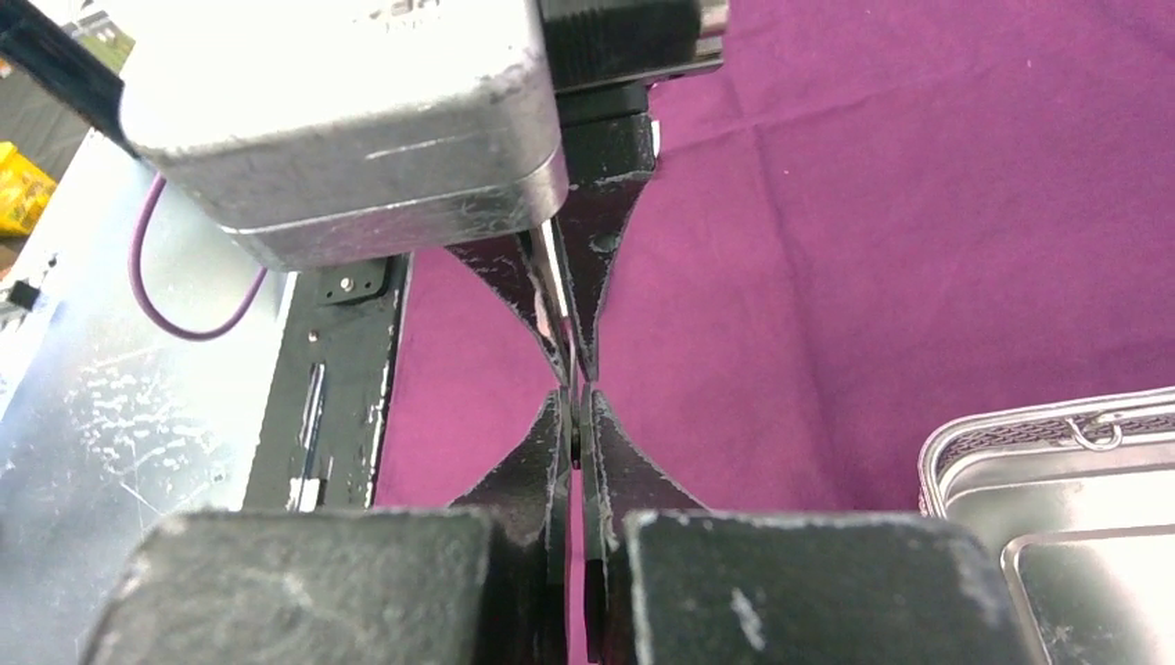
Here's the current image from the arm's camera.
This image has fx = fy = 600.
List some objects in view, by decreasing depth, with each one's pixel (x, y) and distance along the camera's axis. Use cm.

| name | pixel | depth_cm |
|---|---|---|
| purple cloth | [880, 225] | 39.6 |
| silver metal tray | [1074, 502] | 28.7 |

